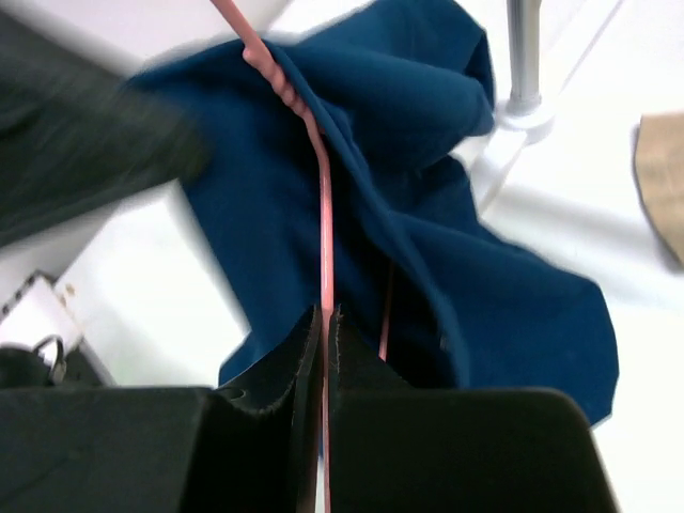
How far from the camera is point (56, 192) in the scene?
9.1 cm

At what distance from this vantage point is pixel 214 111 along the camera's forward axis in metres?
0.114

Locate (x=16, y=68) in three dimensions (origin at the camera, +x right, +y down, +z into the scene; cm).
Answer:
(-6.3, -3.7, 8.1)

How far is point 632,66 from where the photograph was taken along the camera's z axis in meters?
0.412

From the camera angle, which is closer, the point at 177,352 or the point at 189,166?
the point at 189,166

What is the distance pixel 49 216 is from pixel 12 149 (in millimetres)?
15

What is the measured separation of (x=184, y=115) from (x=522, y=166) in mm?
383

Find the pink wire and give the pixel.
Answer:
(325,204)

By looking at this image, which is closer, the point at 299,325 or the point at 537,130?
the point at 299,325

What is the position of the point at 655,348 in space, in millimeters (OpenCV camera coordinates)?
(221, 64, 297)

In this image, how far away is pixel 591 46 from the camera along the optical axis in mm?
437

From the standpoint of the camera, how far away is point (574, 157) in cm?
39.1

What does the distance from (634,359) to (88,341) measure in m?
0.612

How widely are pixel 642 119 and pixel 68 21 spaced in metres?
0.708

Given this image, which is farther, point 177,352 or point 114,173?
point 177,352

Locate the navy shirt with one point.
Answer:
[449, 224]

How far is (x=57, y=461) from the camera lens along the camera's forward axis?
0.100ft

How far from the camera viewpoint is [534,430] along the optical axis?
0.031m

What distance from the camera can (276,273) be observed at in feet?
0.468
